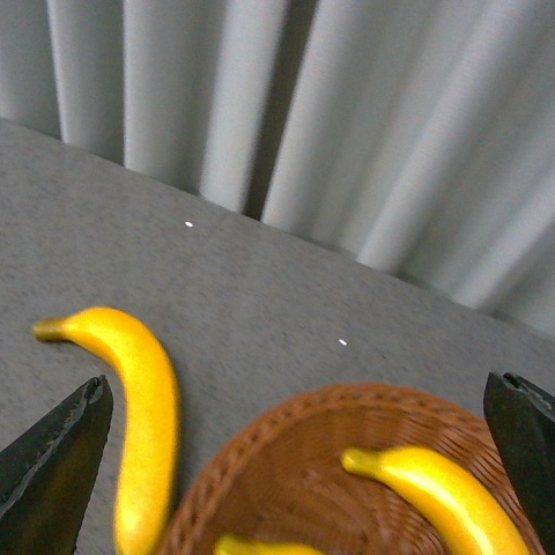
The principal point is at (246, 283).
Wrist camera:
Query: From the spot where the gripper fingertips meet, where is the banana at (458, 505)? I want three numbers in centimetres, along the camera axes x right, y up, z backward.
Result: (12.0, -11.3, -17.6)
